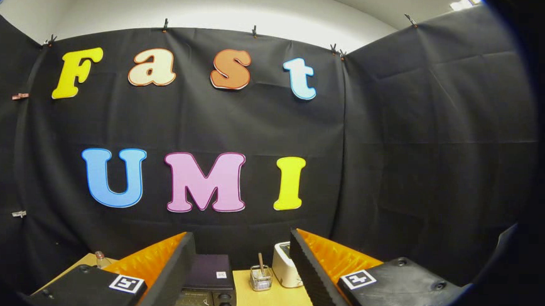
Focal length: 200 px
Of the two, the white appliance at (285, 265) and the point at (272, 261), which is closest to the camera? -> The white appliance at (285, 265) is closest.
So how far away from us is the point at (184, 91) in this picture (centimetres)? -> Close to 78.4cm.
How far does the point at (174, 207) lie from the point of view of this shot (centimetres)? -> Maybe 76.9cm.
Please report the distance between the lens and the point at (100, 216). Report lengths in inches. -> 24.8in from the camera.
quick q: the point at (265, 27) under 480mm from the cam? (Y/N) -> N.
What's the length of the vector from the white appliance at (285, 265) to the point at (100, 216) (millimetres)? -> ~874mm
